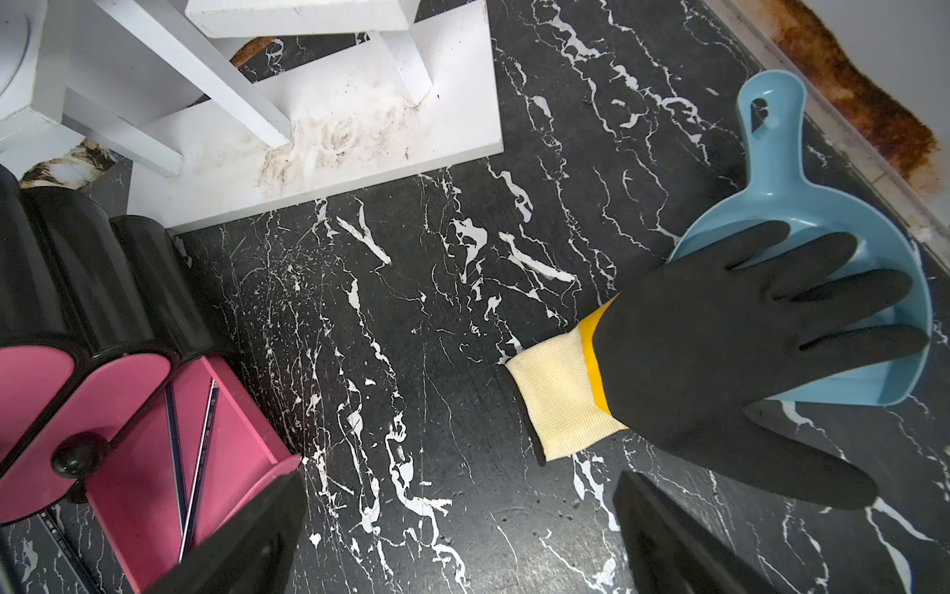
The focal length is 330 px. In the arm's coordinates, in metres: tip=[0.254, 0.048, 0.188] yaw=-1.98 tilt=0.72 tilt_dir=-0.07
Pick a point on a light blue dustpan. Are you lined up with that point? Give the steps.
Light blue dustpan: at (782, 205)
Where the gripper would land if it went straight down: (524, 420)
Offset right in the image: about 0.178 m
Offset up in the image: about 0.138 m
Image right, in the arm's axes = (cos(yaw), sin(yaw)) = (cos(-1.98), sin(-1.98)) = (-0.398, -0.917)
Image up, in the arm's axes = (-sin(yaw), cos(yaw)) = (0.917, -0.398)
Move = offset right * image right + offset up * image up = 0.178 * (-0.398, -0.917) + 0.138 * (0.917, -0.398) = (0.056, -0.218) m
New position = tip + move = (0.254, 0.048) + (0.056, -0.218) = (0.310, -0.170) m
Distance to move = sqrt(0.056^2 + (-0.218)^2) = 0.225 m
Lined up (within 0.02 m)? 0.225 >= 0.02, so no
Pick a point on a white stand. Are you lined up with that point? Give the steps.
White stand: at (334, 127)
Where the gripper would land if it went straight down: (524, 420)
Offset right in the image: about -0.187 m
Offset up in the image: about 0.266 m
Image right, in the arm's axes = (cos(yaw), sin(yaw)) = (cos(-1.98), sin(-1.98)) = (-0.398, -0.917)
Image up, in the arm's axes = (-sin(yaw), cos(yaw)) = (0.917, -0.398)
Move = offset right * image right + offset up * image up = -0.187 * (-0.398, -0.917) + 0.266 * (0.917, -0.398) = (0.318, 0.066) m
New position = tip + move = (0.254, 0.048) + (0.318, 0.066) = (0.572, 0.114) m
Distance to move = sqrt(0.318^2 + 0.066^2) = 0.325 m
Lined up (within 0.02 m)? 0.325 >= 0.02, so no
